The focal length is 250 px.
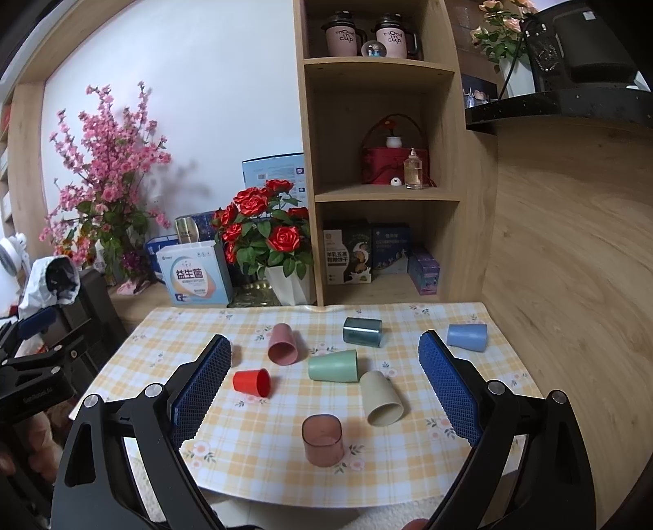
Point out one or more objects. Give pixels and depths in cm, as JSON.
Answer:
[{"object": "dark box", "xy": [346, 255], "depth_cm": 93.5}]

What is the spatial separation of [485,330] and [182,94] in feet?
4.728

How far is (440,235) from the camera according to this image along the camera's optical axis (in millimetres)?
795

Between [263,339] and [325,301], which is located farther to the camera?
[325,301]

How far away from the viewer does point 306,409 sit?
18.33 inches

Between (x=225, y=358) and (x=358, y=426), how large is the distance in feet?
1.381

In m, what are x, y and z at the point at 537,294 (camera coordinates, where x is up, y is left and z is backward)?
(-0.055, -0.515, -0.440)

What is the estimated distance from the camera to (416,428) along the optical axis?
0.394m

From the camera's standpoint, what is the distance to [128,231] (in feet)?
3.419

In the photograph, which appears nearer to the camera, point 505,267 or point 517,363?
point 517,363

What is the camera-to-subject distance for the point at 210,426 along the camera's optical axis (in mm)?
417

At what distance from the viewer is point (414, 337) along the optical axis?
64.3 cm

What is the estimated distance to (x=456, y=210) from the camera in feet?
2.129

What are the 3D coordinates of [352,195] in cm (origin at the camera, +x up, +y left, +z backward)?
(19.7, -7.7, -63.5)

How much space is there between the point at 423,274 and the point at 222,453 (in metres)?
0.796

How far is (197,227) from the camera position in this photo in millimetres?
902

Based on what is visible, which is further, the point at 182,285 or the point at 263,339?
the point at 182,285

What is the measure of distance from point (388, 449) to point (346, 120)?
1.014 meters
